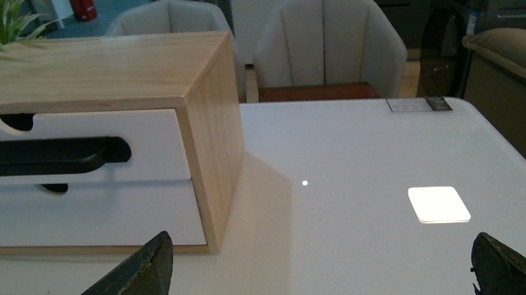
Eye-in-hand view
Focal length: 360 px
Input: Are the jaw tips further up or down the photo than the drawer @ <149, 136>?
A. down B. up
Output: A. down
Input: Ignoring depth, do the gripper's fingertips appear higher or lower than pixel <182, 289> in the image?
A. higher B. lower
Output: A. higher
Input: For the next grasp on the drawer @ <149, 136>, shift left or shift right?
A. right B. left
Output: B. left
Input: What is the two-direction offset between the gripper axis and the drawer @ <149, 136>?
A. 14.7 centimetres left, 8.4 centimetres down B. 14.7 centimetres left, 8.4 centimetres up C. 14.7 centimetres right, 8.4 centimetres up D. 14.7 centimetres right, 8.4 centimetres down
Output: A. 14.7 centimetres left, 8.4 centimetres down
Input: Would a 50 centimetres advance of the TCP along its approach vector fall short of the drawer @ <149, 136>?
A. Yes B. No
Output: B. No
